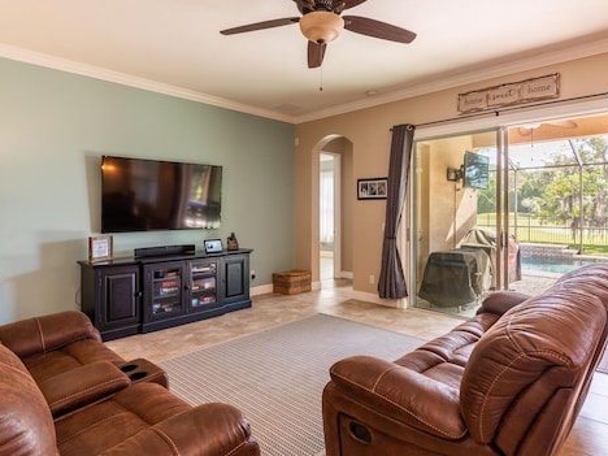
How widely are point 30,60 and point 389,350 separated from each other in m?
4.48

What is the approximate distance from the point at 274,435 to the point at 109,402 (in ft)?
3.39

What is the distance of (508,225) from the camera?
4.30m

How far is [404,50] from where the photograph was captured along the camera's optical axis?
12.0ft

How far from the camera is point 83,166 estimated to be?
4.19 m

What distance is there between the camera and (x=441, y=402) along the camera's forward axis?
55.6 inches

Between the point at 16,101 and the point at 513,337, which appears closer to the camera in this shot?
the point at 513,337

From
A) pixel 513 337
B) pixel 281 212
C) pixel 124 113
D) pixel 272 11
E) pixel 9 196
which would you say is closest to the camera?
pixel 513 337

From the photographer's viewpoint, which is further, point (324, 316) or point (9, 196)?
point (324, 316)

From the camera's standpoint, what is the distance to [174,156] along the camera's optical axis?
16.1 ft

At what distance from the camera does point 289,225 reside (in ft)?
20.8

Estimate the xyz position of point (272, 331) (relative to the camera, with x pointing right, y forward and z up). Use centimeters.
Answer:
(-34, 416, -111)

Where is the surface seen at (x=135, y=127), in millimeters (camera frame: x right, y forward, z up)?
(-1985, 4536, 1189)

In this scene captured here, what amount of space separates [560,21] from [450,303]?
3.25m

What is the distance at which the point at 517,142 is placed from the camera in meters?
4.61

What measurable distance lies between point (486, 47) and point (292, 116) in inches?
128

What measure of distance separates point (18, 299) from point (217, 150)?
282cm

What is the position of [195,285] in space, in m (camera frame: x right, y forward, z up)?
(-1.29, 4.62, -0.67)

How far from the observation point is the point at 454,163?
478cm

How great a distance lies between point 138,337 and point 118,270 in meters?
0.72

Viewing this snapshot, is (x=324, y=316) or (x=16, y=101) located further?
(x=324, y=316)

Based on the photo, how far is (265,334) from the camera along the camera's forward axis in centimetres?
407

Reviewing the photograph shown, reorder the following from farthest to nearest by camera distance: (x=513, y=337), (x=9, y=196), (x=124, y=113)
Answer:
(x=124, y=113), (x=9, y=196), (x=513, y=337)
